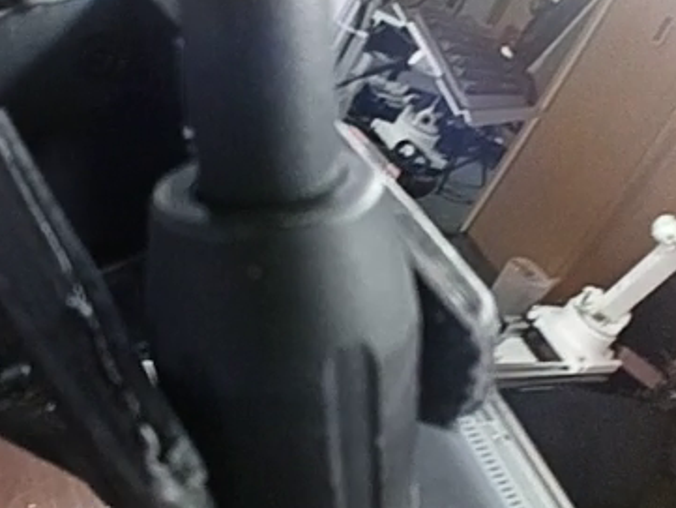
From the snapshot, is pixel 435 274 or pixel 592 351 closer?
pixel 435 274

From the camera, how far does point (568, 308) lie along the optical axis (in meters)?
1.081

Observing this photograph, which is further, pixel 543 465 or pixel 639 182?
pixel 639 182

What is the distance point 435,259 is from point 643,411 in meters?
1.184

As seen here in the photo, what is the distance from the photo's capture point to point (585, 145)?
289.6 centimetres

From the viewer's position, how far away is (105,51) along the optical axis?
9.3 centimetres

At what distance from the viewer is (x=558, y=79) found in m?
3.000

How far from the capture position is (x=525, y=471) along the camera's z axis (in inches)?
30.97

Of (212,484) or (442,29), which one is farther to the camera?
(442,29)

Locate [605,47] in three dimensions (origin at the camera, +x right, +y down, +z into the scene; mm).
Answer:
(1303, -988, 2764)

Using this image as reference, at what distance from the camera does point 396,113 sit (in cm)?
143.7

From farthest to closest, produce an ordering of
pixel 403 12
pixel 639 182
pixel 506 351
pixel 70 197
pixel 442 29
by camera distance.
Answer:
pixel 639 182, pixel 506 351, pixel 442 29, pixel 403 12, pixel 70 197

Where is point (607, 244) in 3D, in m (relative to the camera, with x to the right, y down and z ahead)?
(1.276, -0.043, 2.808)

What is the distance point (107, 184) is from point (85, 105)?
1.5 cm

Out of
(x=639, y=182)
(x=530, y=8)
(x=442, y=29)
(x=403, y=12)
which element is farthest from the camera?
(x=530, y=8)

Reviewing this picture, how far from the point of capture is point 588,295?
3.445 feet

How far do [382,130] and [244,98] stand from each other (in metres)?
1.439

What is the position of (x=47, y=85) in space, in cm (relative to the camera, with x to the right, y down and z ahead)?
(-4.6, -2.7, 9.0)

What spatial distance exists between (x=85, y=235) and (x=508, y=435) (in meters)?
0.821

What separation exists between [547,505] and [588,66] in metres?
2.625

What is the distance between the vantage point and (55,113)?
9.1 cm

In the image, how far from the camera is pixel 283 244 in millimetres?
47

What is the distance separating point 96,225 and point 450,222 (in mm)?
3364
